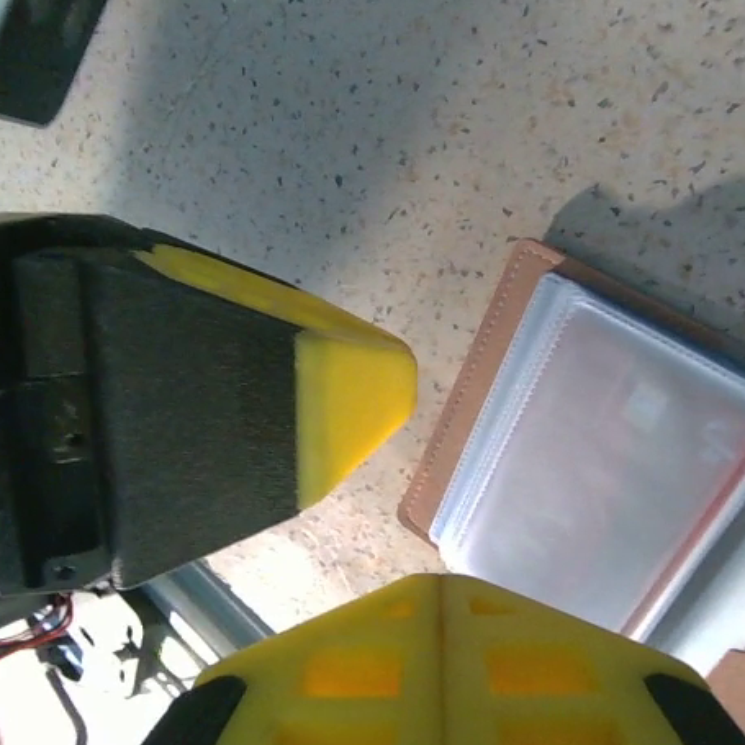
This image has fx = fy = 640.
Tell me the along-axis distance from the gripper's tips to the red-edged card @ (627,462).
In the pointing direction, the distance still to close between the jaws and the red-edged card @ (627,462) is 2.5 inches.
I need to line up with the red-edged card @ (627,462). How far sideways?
Measured left/right from the fingertips, the red-edged card @ (627,462) sits 1.8 inches to the right.
